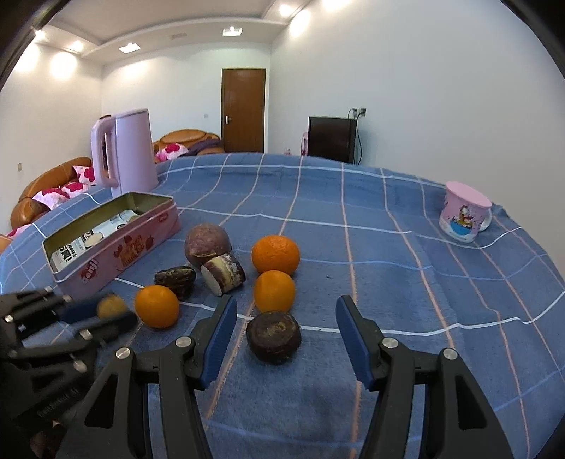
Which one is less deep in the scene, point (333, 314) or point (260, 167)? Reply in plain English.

Depth-wise, of point (333, 314) and point (260, 167), the nearer is point (333, 314).

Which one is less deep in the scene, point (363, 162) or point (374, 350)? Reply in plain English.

Depth-wise, of point (363, 162) and point (374, 350), the nearer is point (374, 350).

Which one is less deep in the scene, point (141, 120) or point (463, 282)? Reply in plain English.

Depth-wise, of point (141, 120) and point (463, 282), the nearer is point (463, 282).

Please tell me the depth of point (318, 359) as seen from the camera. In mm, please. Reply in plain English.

Along the camera's viewing axis, point (318, 359) is 137 mm out.

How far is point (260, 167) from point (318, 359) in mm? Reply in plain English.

The real-world distance between point (260, 167) and point (318, 359) is approximately 404 mm.

